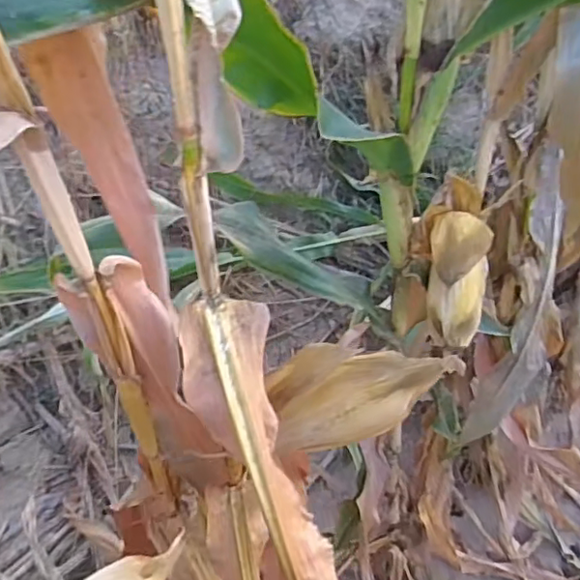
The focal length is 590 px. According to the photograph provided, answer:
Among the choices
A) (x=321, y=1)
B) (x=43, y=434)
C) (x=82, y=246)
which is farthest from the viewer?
(x=321, y=1)

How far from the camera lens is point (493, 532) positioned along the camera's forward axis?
4.892 ft

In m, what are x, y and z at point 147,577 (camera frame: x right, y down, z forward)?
(-0.127, 0.257, 0.525)

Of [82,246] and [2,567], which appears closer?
[82,246]

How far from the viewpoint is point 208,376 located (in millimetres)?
440

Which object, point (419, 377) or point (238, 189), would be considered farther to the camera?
point (238, 189)

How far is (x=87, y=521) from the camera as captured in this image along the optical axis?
4.476 feet

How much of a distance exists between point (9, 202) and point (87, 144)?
56.76 inches

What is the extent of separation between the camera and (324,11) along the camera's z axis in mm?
2148

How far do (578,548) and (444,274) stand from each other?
1.110 meters

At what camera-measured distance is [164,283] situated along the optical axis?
54.9 cm

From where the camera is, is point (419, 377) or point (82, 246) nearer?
point (82, 246)

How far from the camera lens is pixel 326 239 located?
1841 mm

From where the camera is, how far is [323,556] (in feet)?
1.502

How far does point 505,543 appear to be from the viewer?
1.461 metres

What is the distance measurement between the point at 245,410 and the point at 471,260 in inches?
17.90

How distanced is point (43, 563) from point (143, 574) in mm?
947

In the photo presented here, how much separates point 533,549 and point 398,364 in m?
1.239

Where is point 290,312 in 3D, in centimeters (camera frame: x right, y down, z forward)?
(0.2, 7.2, 187.2)

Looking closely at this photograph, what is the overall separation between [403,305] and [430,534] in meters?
0.709

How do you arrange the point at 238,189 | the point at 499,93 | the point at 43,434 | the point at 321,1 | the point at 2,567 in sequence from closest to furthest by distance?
1. the point at 499,93
2. the point at 2,567
3. the point at 43,434
4. the point at 238,189
5. the point at 321,1

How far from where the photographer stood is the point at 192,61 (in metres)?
0.365

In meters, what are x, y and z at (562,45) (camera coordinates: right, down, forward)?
(0.289, -0.259, 0.623)
